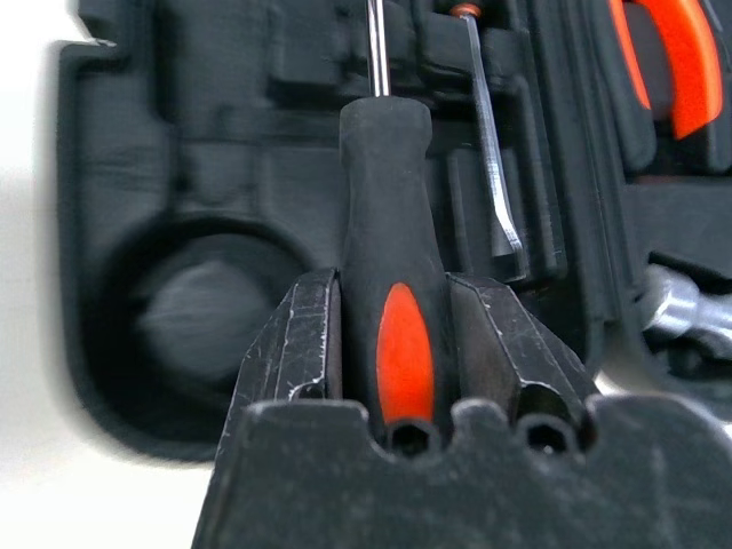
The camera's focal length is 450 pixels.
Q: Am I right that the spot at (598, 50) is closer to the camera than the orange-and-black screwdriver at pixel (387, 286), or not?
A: Nope.
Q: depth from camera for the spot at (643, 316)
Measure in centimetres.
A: 14.1 cm.
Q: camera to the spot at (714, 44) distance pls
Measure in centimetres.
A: Estimated at 15.7 cm.
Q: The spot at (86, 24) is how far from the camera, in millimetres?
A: It's roughly 118 mm from the lens.
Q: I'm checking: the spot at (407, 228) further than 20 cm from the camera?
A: Nope.
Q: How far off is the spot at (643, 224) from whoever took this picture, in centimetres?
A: The spot at (643, 224) sits about 14.3 cm away.
